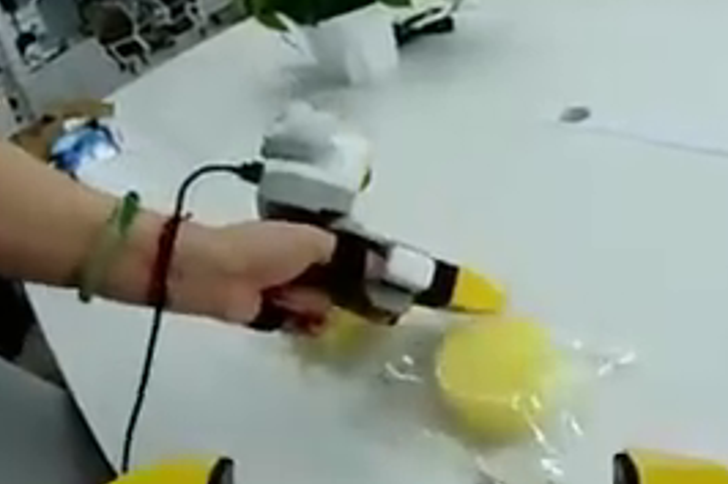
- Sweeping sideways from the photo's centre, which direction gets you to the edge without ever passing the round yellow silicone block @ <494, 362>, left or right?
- Left.
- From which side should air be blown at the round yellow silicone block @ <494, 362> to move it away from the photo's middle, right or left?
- Left.
